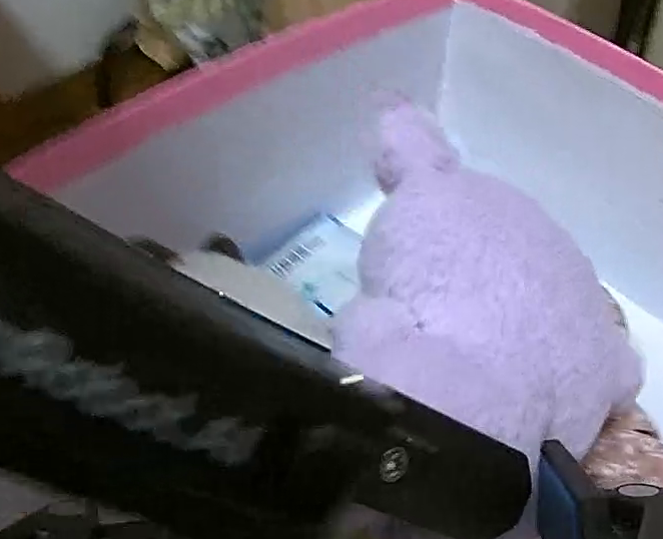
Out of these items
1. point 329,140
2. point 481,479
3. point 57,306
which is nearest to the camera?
point 57,306

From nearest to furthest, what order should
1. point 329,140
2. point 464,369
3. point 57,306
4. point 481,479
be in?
1. point 57,306
2. point 481,479
3. point 464,369
4. point 329,140

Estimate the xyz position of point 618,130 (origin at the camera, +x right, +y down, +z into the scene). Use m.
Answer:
(0.113, -0.056, 0.278)

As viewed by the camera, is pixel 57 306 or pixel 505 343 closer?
pixel 57 306

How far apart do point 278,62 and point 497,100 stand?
11.0cm

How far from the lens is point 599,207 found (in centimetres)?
30.4

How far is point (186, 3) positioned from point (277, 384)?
931 mm

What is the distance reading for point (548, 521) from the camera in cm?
11.9

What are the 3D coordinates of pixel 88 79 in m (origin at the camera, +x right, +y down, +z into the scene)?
(-0.531, -0.406, 1.520)

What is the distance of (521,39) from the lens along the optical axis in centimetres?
29.3

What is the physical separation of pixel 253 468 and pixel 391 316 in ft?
0.296

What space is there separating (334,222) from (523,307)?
19.0 centimetres

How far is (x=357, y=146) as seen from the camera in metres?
0.325

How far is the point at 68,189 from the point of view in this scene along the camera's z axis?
8.86 inches

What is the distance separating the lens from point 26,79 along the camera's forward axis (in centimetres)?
143.0

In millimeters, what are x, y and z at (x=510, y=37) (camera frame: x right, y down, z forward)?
(73, -98, 297)

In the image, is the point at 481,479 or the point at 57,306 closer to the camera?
the point at 57,306

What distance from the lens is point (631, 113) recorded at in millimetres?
269

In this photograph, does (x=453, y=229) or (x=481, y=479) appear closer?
(x=481, y=479)

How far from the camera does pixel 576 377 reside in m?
0.150

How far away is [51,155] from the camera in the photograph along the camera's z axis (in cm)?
21.6

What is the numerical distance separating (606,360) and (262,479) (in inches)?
4.56

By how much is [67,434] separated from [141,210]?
0.208 metres
